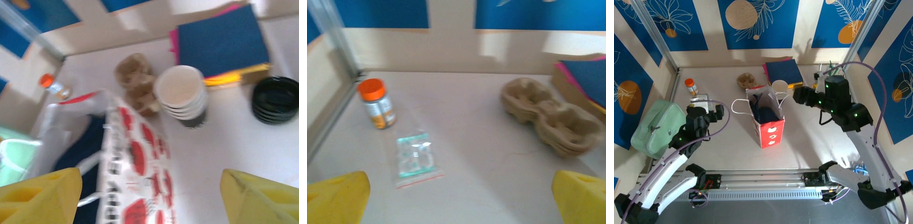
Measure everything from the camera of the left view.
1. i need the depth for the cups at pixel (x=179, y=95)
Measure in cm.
33.4 cm
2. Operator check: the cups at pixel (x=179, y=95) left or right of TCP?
right
